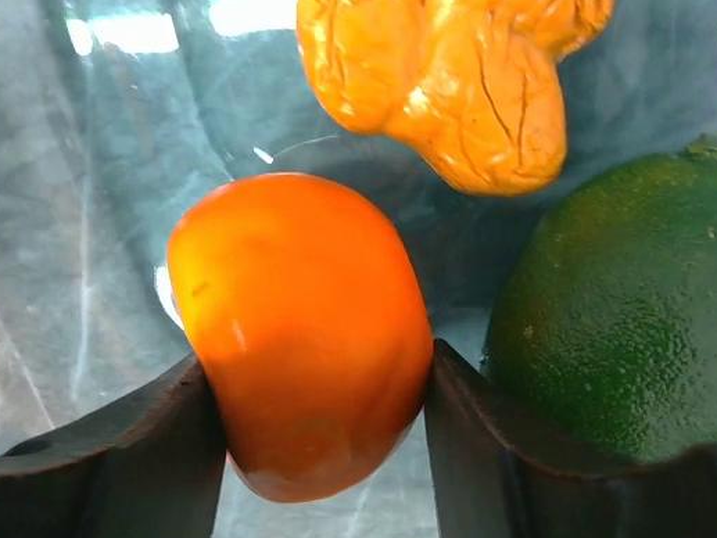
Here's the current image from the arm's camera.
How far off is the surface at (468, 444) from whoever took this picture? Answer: 9.1 cm, roughly.
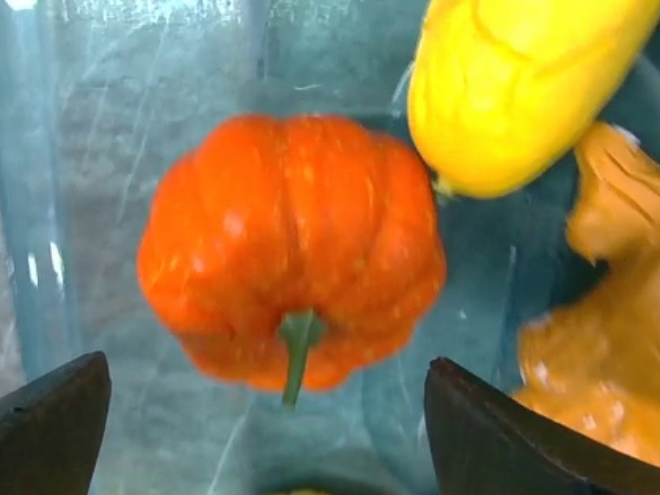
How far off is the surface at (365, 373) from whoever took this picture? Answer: 22.1 cm, roughly.
